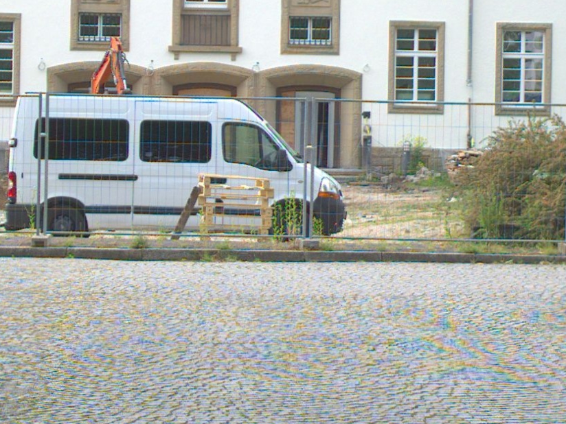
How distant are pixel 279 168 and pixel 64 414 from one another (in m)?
21.2

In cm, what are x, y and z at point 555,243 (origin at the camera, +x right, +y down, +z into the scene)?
(363, 42, 3140)

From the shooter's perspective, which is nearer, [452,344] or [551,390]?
[551,390]

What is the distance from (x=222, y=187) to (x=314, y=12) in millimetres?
32117

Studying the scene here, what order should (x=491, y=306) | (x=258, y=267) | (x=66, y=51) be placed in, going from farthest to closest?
(x=66, y=51)
(x=258, y=267)
(x=491, y=306)

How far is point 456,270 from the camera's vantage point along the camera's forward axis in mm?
25487

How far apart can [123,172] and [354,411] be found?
2413cm

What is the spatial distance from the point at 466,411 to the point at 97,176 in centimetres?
2415

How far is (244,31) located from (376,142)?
15.6 feet

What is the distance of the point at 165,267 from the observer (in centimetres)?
2472

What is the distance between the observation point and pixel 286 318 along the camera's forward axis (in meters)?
18.9

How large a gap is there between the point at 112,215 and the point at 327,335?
19.5m

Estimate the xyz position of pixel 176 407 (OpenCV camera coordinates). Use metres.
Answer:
(-0.58, 1.05, 12.77)

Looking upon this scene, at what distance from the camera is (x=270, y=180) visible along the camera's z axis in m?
33.5

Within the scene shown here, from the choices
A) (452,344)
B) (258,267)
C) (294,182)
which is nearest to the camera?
(452,344)

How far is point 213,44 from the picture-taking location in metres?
65.0

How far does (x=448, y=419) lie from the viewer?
12472 mm

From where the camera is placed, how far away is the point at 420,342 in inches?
679

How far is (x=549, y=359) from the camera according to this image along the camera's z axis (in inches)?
631

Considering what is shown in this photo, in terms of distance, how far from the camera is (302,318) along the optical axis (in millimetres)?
19037

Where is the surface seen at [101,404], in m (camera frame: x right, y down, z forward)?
(-1.00, 1.05, 12.89)

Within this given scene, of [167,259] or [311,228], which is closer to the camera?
[167,259]

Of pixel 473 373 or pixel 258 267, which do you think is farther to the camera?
pixel 258 267
